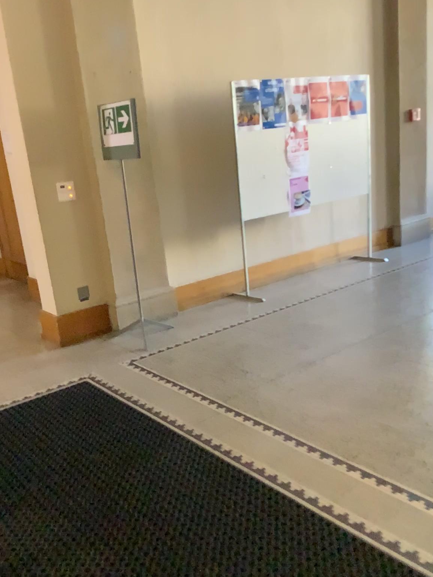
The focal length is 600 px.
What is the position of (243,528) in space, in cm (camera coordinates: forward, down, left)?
(238, 97, -11)

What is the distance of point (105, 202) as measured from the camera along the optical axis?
4.80 metres

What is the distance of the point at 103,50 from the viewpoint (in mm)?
4602

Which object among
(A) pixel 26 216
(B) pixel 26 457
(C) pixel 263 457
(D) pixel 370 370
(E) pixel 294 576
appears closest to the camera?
(E) pixel 294 576

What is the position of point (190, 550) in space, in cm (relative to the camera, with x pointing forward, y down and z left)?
(228, 101, 10)

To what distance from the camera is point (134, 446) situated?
311 cm

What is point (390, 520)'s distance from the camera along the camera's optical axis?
7.68 feet

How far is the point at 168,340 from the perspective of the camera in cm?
467

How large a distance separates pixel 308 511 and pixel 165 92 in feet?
12.1

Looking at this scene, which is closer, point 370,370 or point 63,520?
point 63,520

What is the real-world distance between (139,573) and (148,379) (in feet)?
6.12

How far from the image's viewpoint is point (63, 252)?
4.75 metres

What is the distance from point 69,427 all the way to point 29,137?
225 cm

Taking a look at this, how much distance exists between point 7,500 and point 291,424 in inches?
57.8

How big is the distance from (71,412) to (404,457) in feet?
6.31

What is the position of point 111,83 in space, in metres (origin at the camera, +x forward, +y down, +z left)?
(4.69, -1.59, 0.82)

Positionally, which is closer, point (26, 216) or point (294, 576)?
point (294, 576)

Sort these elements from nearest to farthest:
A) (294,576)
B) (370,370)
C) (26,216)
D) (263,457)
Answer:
1. (294,576)
2. (263,457)
3. (370,370)
4. (26,216)

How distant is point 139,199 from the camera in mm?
4994

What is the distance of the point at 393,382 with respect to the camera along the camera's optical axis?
3559 millimetres

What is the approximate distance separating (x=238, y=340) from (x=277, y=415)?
4.21 ft

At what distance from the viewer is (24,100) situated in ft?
14.5

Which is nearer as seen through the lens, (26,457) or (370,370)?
(26,457)
